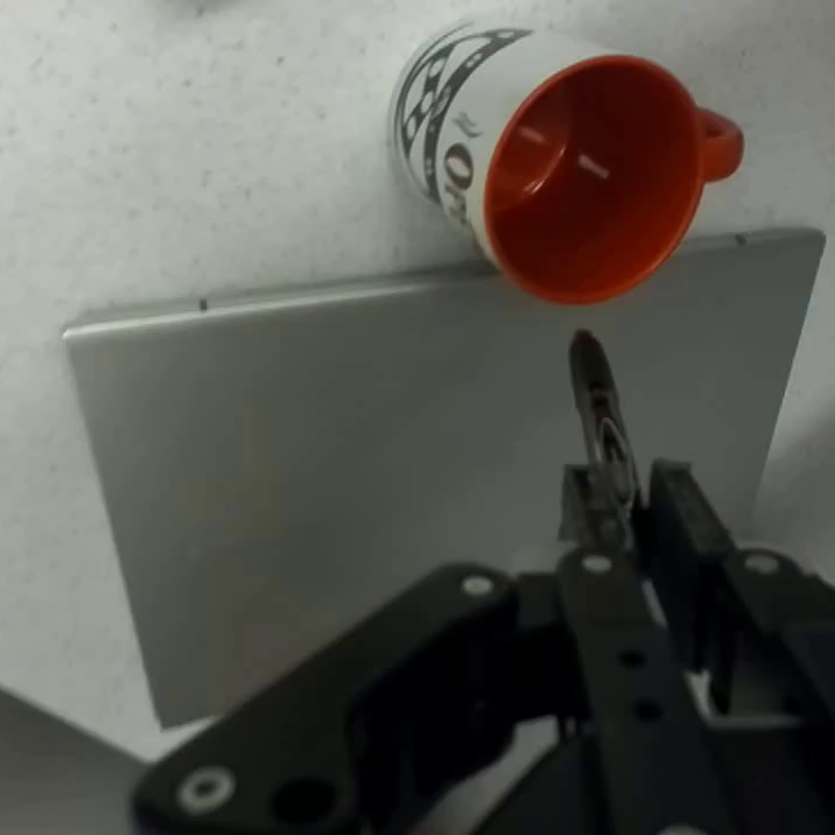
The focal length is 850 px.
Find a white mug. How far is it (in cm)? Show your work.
Position in the image: (564, 168)
Endpoints: (428, 45), (676, 247)
Apparent size = √((676 - 428)² + (247 - 45)²) = 320 px
Physical size ≈ 11.8 cm
Distance from the camera = focal length × physical size / apparent size = 850 × 11.8 / 320 = 31.3 cm
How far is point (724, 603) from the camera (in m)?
0.123
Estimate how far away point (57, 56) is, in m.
0.282
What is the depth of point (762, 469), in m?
0.505
